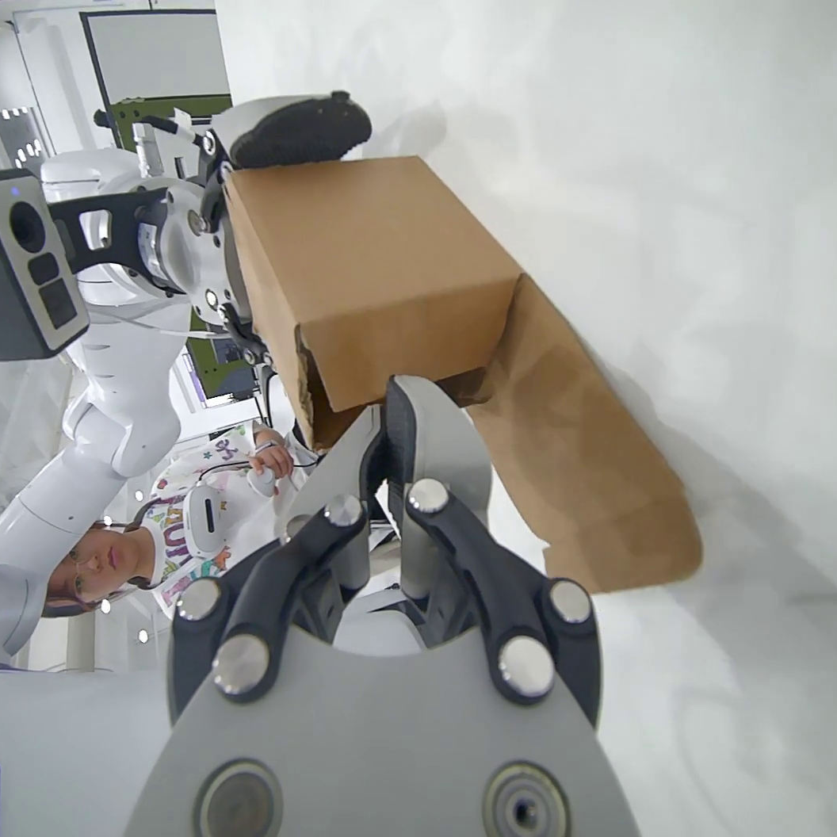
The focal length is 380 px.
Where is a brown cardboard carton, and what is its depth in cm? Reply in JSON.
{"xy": [370, 274], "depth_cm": 11.8}
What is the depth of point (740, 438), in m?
0.082
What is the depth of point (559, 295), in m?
0.118
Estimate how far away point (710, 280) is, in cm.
7.9
